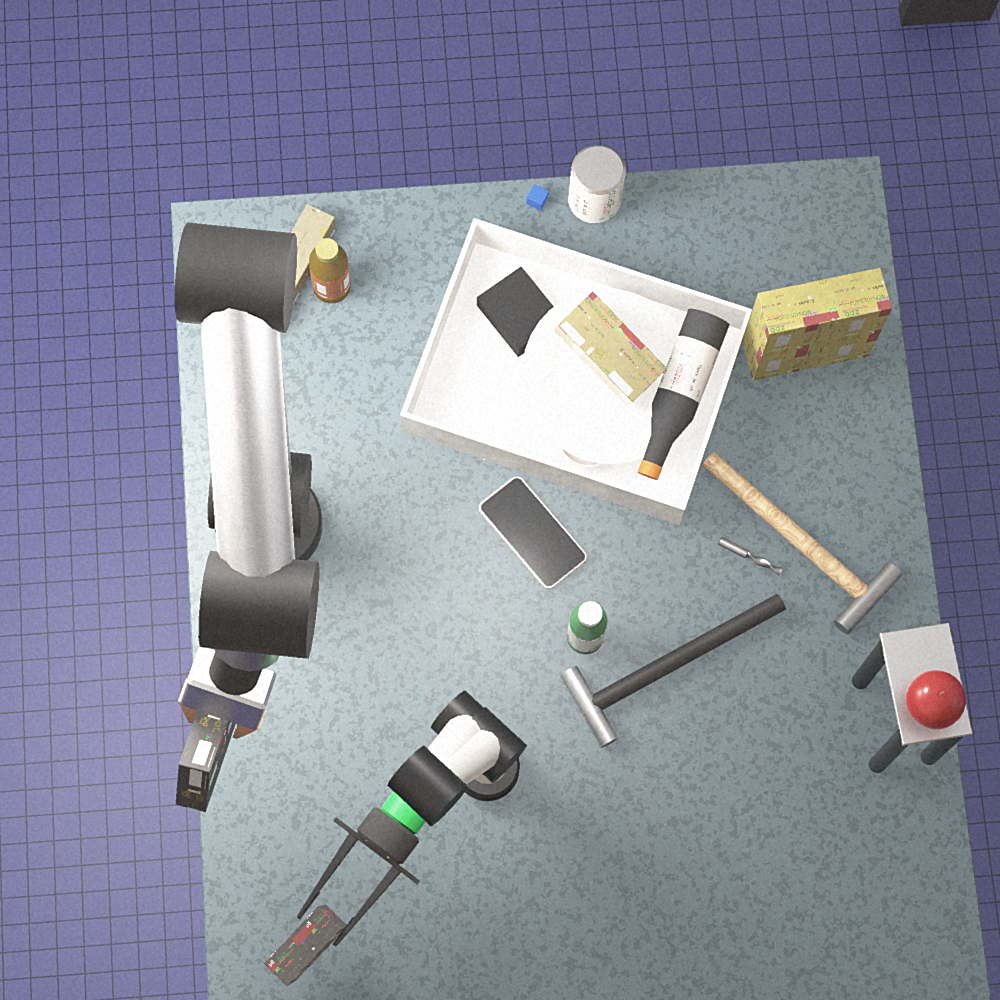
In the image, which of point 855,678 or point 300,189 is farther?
point 300,189

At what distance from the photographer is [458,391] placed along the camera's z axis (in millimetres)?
3399

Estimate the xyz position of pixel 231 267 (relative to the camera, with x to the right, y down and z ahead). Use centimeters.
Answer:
(-28.9, -25.1, 266.7)

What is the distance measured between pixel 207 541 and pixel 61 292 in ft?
3.65

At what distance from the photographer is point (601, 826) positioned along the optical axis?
324.0cm

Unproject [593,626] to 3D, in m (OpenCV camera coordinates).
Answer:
(0.121, 0.163, 3.194)

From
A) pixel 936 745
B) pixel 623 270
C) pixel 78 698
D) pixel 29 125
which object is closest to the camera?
pixel 936 745

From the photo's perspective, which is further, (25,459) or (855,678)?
(25,459)

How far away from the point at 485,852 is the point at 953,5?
6.444 feet

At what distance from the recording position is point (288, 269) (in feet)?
8.81

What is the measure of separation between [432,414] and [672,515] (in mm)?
358

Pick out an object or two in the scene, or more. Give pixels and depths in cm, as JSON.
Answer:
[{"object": "phone", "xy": [532, 532], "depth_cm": 334.0}]

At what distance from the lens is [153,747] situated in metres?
4.08

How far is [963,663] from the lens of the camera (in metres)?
4.15

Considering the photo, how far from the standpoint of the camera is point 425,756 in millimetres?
2884

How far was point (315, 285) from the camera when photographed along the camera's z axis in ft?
11.13

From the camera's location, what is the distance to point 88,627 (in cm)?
413.6

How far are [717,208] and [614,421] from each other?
36.5 centimetres
